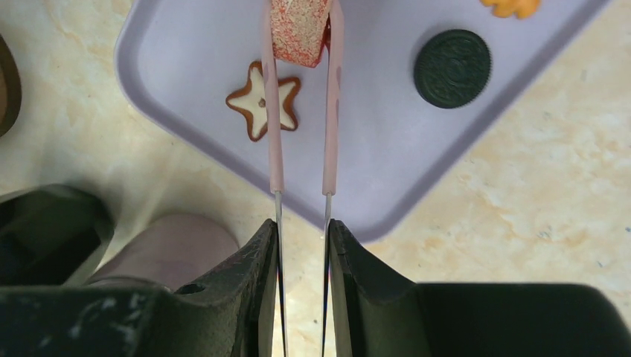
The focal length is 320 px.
If I'm looking through this camera, how far away is the lilac tray at pixel (186, 44)? Answer in millimeters. Reply in plain English.
=> Judging by eye, the lilac tray at pixel (186, 44) is 203 mm from the camera.
If I'm looking through this camera, how far away is the pink-and-red cake slice at pixel (298, 21)? Answer in millimeters. Reply in plain English.
=> Judging by eye, the pink-and-red cake slice at pixel (298, 21) is 141 mm from the camera.
If I'm looking through this camera, how far away is the star cookie at pixel (256, 100)? Answer in millimeters. Reply in plain English.
=> Judging by eye, the star cookie at pixel (256, 100) is 205 mm from the camera.
If I'm looking through this camera, how far away is point (149, 261)? Answer in millimeters. Reply in plain English.
=> Judging by eye, point (149, 261) is 185 mm from the camera.
If I'm looking through this camera, how far away is the black round at pixel (452, 68)? Answer in millimeters. Reply in plain English.
=> Judging by eye, the black round at pixel (452, 68) is 194 mm from the camera.
If I'm looking through this camera, how far away is point (18, 144)? Answer in millimeters. Reply in plain English.
=> Judging by eye, point (18, 144) is 235 mm from the camera.
